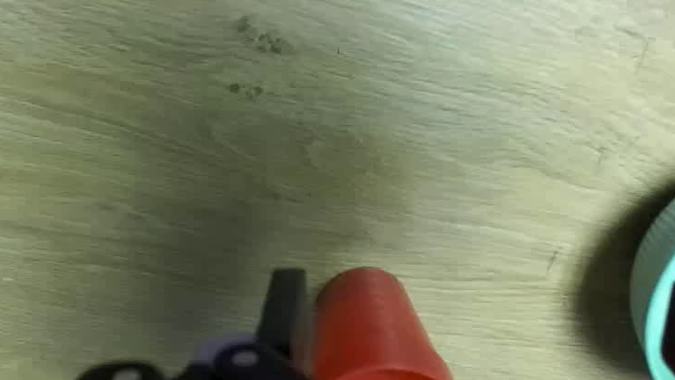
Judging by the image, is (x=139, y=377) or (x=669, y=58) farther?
(x=669, y=58)

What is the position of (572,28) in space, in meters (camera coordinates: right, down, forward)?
(0.119, -0.081, 0.347)

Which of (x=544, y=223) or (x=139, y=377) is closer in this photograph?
(x=139, y=377)

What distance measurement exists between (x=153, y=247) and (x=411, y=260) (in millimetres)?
145

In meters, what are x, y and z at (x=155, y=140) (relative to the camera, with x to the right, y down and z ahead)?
(-0.094, -0.025, 0.352)

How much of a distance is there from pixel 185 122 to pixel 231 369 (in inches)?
10.03

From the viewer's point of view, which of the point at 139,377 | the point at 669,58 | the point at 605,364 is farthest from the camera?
the point at 605,364

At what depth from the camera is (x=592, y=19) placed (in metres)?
0.345

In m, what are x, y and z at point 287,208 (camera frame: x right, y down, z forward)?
(-0.027, 0.011, 0.369)

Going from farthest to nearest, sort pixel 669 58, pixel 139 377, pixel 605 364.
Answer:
pixel 605 364 > pixel 669 58 > pixel 139 377

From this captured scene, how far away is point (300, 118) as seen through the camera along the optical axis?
0.353m

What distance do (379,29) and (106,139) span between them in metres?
0.150

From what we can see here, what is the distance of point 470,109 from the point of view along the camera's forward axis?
0.357 metres

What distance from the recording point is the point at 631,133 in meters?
0.367

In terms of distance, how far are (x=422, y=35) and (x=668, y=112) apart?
0.464ft

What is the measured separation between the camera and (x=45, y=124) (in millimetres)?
346

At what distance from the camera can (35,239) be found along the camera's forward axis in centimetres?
36.6

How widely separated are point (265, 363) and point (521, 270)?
30.3 centimetres

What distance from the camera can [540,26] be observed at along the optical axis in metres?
0.345

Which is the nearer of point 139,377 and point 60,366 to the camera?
point 139,377

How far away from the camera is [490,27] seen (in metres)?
0.344

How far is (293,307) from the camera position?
0.136 metres

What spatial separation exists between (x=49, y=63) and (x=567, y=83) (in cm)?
26.2
